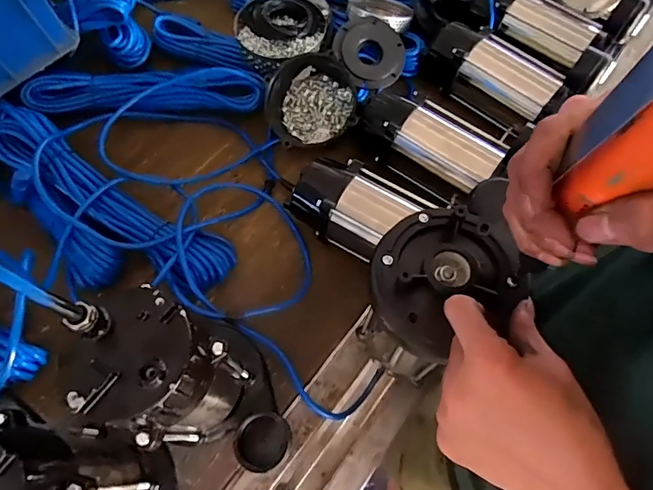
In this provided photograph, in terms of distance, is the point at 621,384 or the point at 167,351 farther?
the point at 167,351

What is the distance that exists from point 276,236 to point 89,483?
362mm

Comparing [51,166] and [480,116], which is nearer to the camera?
[51,166]

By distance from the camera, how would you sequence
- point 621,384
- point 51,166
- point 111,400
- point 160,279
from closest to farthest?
point 621,384, point 111,400, point 160,279, point 51,166

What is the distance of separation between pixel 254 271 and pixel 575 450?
0.458m

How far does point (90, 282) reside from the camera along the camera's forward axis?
0.565m

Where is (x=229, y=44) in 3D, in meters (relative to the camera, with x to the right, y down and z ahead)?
(-0.152, -0.315, 0.720)

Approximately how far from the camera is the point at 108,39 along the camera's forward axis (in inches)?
28.16

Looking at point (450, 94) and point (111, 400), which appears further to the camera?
point (450, 94)

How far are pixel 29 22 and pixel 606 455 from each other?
0.763 meters

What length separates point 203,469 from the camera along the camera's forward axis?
1.752ft

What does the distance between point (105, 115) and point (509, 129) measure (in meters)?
0.600

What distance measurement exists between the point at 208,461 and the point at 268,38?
1.844 feet

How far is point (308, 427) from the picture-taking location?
54.3 centimetres

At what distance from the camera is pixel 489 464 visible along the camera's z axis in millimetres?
274

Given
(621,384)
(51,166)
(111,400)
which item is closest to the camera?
(621,384)

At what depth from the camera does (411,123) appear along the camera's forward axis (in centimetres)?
61.1

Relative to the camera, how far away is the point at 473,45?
66.7cm

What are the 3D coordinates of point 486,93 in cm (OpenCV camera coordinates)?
(24.1, -22.8, 67.8)

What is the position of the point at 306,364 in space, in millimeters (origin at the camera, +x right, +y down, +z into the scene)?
(-24, 144, 583)

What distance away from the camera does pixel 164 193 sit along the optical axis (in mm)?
652

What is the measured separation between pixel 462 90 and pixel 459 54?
0.060 meters

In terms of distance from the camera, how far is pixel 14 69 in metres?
0.635
